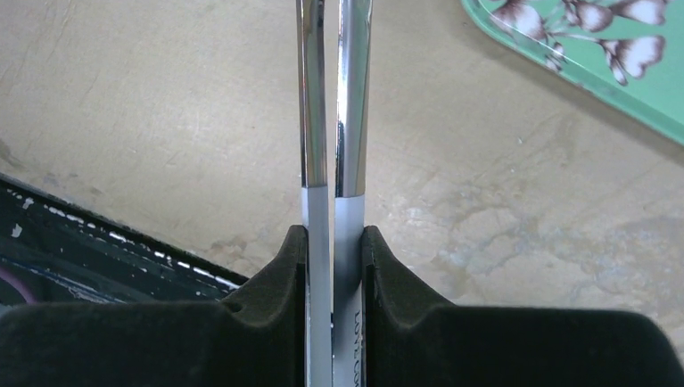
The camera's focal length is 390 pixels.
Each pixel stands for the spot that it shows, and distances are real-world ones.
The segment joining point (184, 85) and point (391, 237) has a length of 17.7 centimetres.
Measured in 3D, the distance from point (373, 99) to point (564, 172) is 13.2 centimetres.
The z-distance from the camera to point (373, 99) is 24.5 centimetres.
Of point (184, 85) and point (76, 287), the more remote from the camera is point (76, 287).
